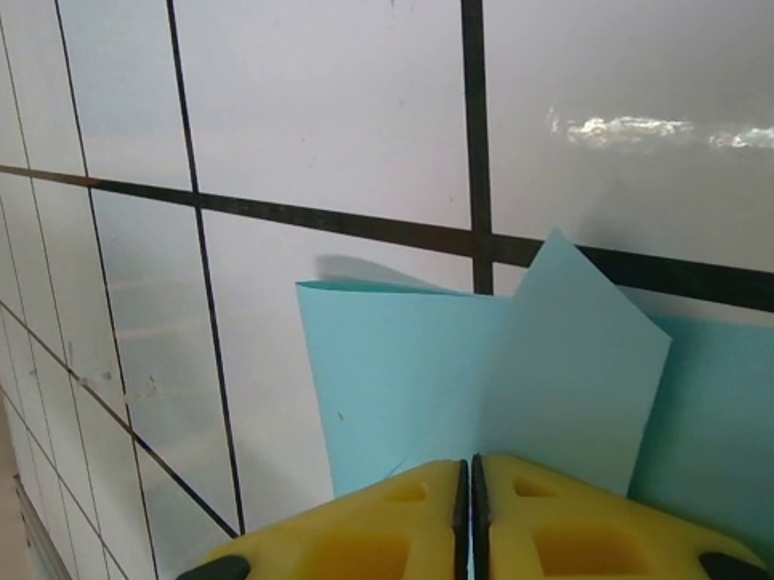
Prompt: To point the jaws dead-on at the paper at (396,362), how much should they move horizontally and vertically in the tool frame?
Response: Needs 1.3 centimetres to the left and 0.9 centimetres up to point at the paper at (396,362).

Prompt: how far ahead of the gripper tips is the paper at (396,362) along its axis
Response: The paper at (396,362): 1.9 centimetres.

